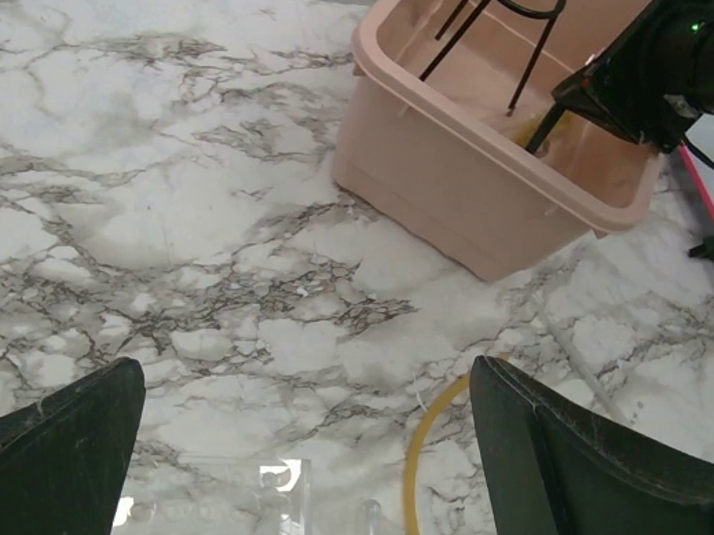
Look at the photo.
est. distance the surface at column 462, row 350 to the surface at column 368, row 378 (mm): 84
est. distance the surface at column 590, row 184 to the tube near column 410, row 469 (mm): 261
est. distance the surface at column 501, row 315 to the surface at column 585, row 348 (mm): 81
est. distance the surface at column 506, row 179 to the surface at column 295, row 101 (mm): 219
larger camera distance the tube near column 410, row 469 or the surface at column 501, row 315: surface at column 501, row 315
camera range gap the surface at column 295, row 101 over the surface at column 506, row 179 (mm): 135
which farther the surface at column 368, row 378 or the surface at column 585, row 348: surface at column 585, row 348
